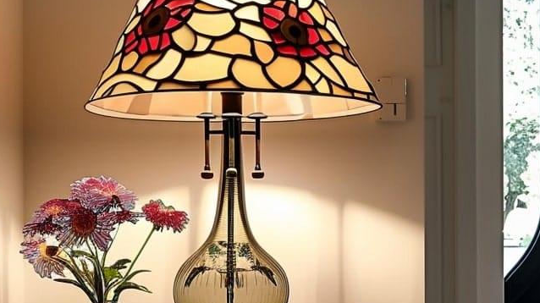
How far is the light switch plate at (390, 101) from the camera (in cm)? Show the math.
Edges: (391, 76), (391, 122)
True size ≈ 9.9 cm
Size in pixels = 122 − 76 = 46 px
Focal length ≈ 860 px
Depth = focal length × true size ÷ size in pixels = 860 × 9.9 ÷ 46 = 185.1 cm
